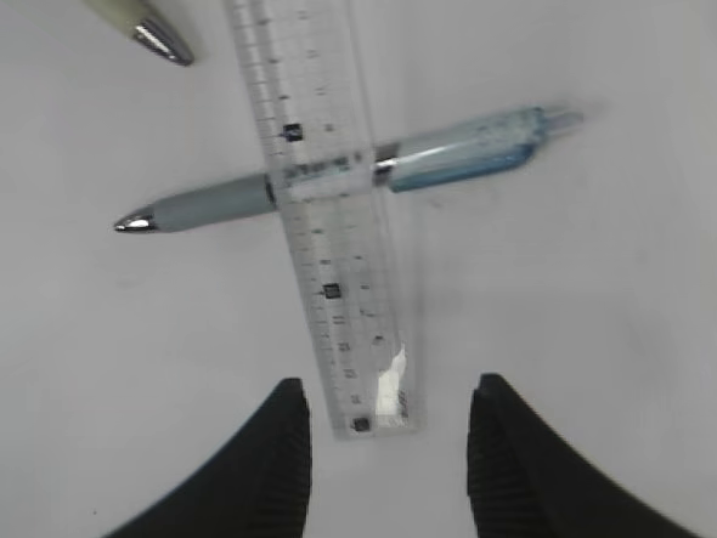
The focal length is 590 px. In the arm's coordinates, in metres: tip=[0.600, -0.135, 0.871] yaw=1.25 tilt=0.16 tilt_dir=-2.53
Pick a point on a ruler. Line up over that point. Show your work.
Ruler: pixel (326, 219)
Where the gripper would land: (412, 270)
Gap right in the picture: about -0.028 m
Gap up in the picture: about 0.017 m
Picture right, in the arm's axes = (cos(yaw), sin(yaw)) = (cos(1.25), sin(1.25)) = (0.315, 0.949)
Picture up, in the arm's axes = (-sin(yaw), cos(yaw)) = (-0.949, 0.315)
Move = gap right * picture right + gap up * picture up = -0.028 * (0.315, 0.949) + 0.017 * (-0.949, 0.315) = (-0.025, -0.021) m
New position = tip + move = (0.600, -0.135) + (-0.025, -0.021) = (0.575, -0.156) m
Distance to move = sqrt((-0.025)^2 + (-0.021)^2) = 0.033 m
Lined up already (within 0.02 m)? 0.033 >= 0.02, so no
